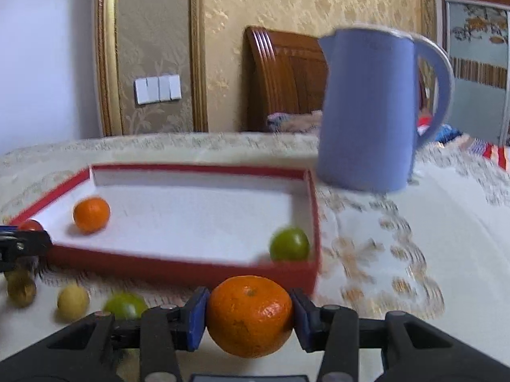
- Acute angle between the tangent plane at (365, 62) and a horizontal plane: 87 degrees
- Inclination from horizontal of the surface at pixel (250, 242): 0 degrees
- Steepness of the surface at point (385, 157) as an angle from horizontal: 83 degrees
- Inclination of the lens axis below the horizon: 24 degrees
